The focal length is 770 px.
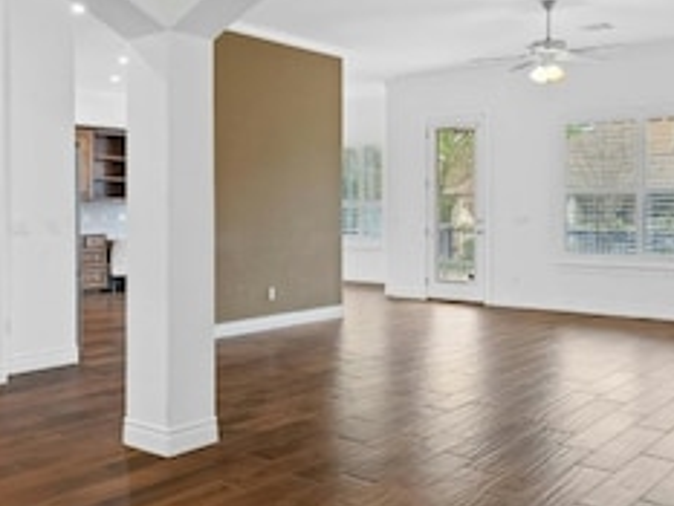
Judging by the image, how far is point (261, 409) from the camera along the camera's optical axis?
190 inches

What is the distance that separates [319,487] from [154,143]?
72.7 inches

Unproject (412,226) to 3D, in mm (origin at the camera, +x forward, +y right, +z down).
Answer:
(10784, 938, -380)

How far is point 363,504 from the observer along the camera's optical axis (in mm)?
3337

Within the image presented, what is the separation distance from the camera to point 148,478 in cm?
354

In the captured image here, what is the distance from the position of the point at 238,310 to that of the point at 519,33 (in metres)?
4.08

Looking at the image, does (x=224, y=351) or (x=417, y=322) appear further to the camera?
(x=417, y=322)

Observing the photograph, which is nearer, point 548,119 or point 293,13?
point 293,13

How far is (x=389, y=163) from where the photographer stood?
1097cm

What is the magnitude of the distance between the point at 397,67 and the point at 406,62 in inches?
15.1

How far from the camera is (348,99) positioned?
12.4m

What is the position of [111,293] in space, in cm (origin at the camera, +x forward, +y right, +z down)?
(1126, -347, 60)

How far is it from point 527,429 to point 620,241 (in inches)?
216

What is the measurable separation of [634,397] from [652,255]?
13.9 feet

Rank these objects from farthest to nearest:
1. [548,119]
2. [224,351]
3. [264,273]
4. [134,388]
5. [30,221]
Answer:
[548,119] > [264,273] > [224,351] > [30,221] > [134,388]

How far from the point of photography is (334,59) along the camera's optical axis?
9.02m

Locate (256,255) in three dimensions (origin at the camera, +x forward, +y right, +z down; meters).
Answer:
(7.99, -0.90, 0.02)

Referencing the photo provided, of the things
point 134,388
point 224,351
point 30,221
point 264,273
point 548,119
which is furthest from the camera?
point 548,119

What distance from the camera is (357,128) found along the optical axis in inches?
501

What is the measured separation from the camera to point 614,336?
8031mm

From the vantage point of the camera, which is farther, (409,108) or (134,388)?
(409,108)

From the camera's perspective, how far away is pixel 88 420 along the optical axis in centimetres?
446

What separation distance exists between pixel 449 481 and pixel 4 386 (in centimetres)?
331
